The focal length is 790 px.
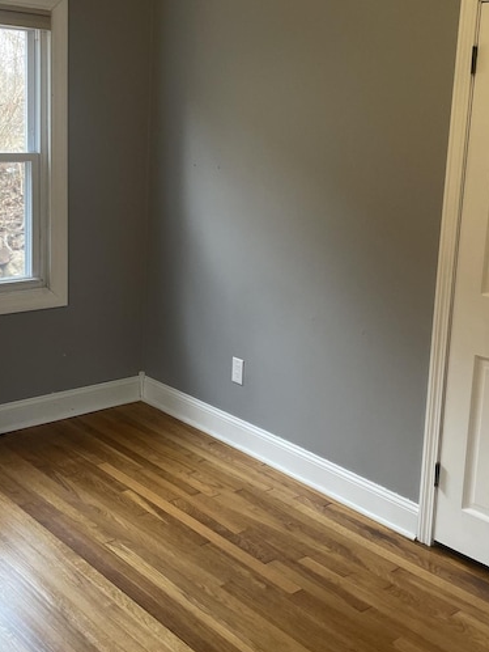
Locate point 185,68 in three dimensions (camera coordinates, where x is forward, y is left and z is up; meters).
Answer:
(3.93, 0.30, 1.30)

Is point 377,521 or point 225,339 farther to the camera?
point 225,339

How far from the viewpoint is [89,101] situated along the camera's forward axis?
12.9 ft

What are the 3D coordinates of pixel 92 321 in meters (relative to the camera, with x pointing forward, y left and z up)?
(4.23, 0.82, 0.03)

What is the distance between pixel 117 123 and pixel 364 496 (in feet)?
7.27

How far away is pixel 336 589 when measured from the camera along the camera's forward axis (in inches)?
113

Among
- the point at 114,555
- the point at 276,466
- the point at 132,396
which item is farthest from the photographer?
the point at 132,396

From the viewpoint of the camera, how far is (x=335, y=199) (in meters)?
3.30

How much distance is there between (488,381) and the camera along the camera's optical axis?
9.56ft

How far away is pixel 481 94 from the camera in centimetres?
275

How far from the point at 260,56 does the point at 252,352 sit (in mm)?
1380

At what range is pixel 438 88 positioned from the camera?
287 centimetres

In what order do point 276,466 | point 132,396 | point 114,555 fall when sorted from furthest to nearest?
point 132,396, point 276,466, point 114,555

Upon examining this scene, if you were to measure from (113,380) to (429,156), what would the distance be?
2247 millimetres

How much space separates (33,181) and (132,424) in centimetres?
136

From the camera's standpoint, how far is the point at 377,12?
9.91 feet

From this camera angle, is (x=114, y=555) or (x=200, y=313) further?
(x=200, y=313)

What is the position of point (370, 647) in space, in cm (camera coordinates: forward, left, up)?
(257, -39, -100)

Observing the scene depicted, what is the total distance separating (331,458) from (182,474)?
0.68m

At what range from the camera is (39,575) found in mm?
2831

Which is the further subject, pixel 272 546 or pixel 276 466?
pixel 276 466

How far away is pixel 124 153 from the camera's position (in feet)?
13.6

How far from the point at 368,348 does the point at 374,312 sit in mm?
158
